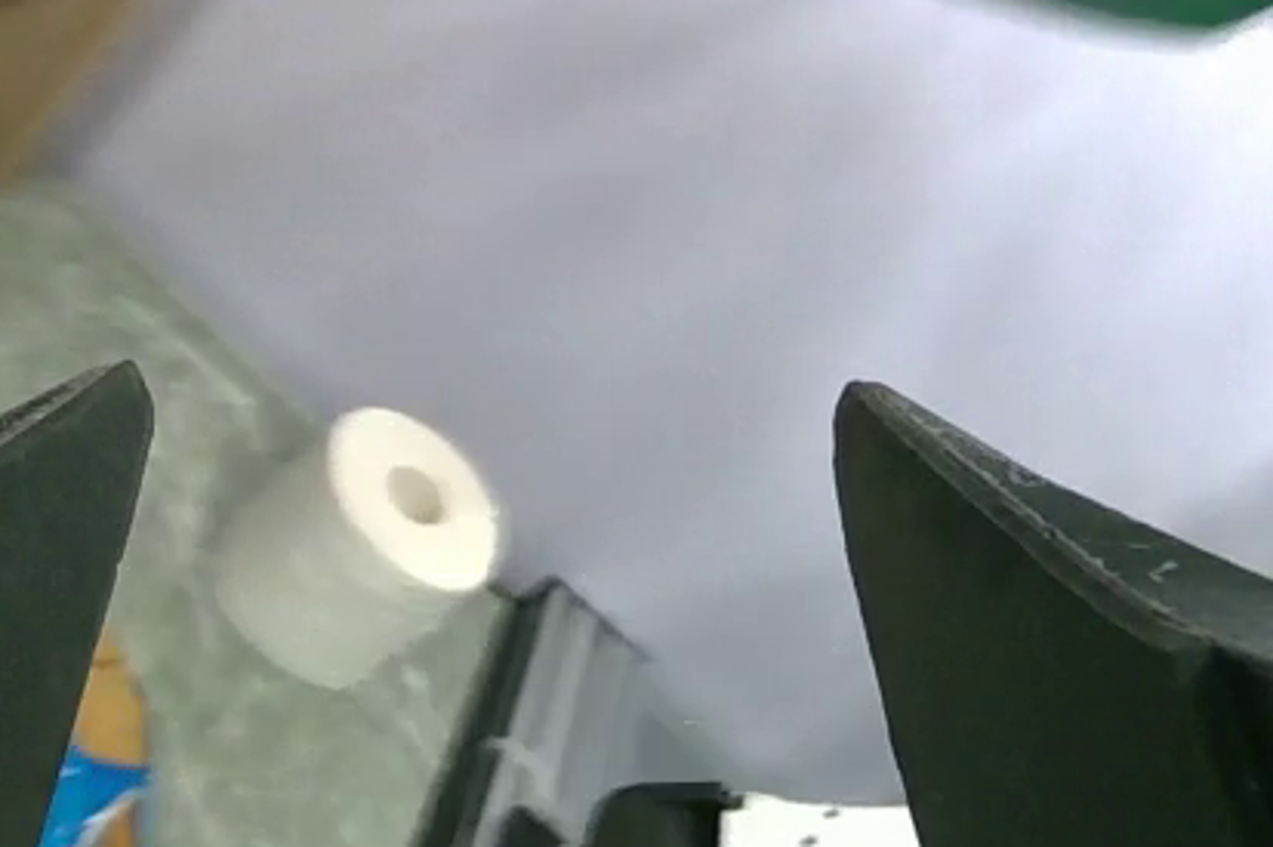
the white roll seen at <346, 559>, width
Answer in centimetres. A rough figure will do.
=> I'd put it at 15 cm.
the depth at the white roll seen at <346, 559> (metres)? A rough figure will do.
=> It's 0.58 m away.
